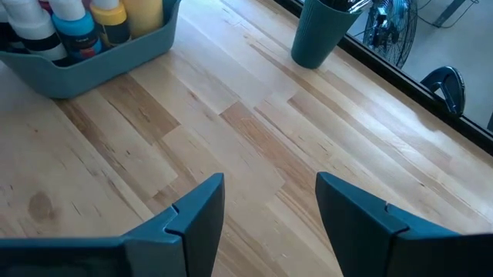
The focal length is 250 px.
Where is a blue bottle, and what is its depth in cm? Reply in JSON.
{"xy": [72, 18], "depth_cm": 24.1}
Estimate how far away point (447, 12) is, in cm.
252.1
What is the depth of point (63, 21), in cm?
24.1
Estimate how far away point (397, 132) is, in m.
0.369
